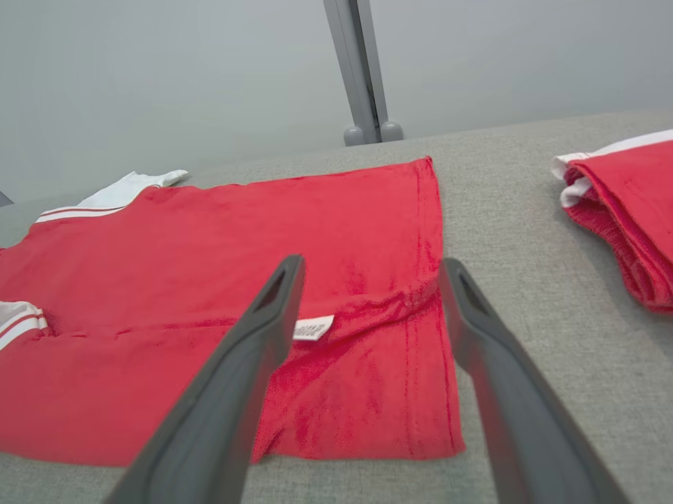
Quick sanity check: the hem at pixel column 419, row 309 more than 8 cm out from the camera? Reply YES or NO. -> YES
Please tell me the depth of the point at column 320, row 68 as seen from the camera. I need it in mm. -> 570 mm
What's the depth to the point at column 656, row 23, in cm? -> 42.2 cm
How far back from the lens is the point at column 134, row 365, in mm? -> 209 mm
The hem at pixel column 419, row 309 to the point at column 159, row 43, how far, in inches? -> 25.3 in
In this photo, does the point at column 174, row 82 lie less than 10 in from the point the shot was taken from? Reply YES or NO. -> NO
